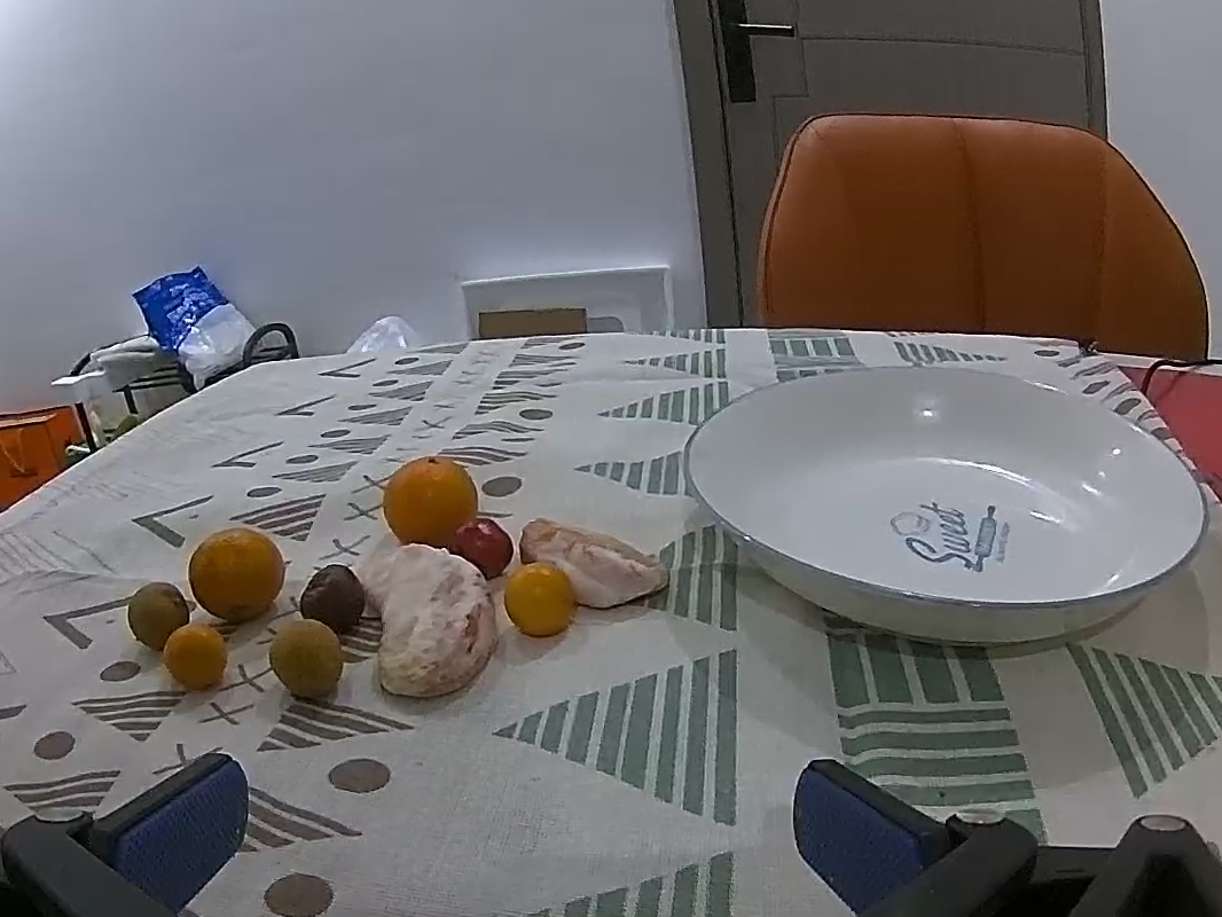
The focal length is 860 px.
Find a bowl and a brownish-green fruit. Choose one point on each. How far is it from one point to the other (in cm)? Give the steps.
Bowl: pixel (965, 508), depth ≈ 32.3 cm
Brownish-green fruit: pixel (310, 663), depth ≈ 27.9 cm
Difference across the image ≈ 26.3 cm
Depth difference = 32.3 − 27.9 = 4.4 cm
Distance = √(difference across the image² + depth difference²) = √(26.3² + 4.4²) = 26.7 cm
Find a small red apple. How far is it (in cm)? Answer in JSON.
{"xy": [482, 539], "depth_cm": 33.3}
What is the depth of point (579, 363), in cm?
54.9
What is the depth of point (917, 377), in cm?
37.0
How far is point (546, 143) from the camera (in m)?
1.66
